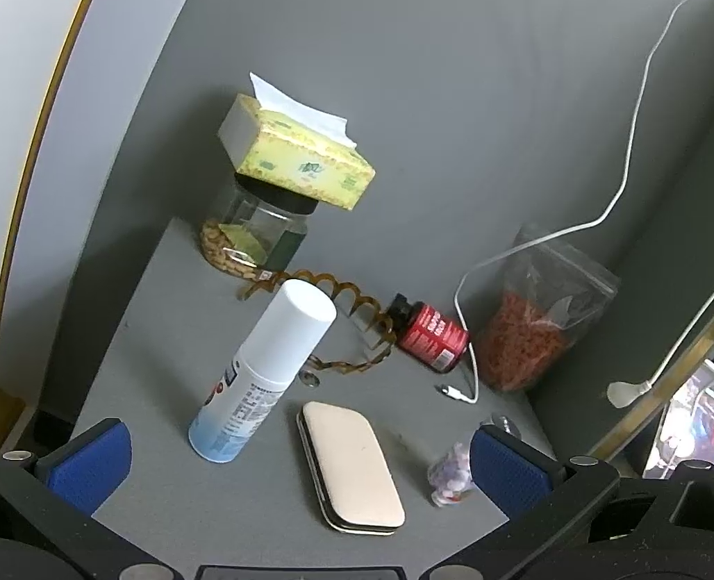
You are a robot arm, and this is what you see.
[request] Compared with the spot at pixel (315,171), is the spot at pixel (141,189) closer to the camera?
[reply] No.
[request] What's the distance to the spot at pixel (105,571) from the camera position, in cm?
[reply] 5.7
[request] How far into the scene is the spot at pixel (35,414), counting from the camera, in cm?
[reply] 63.6
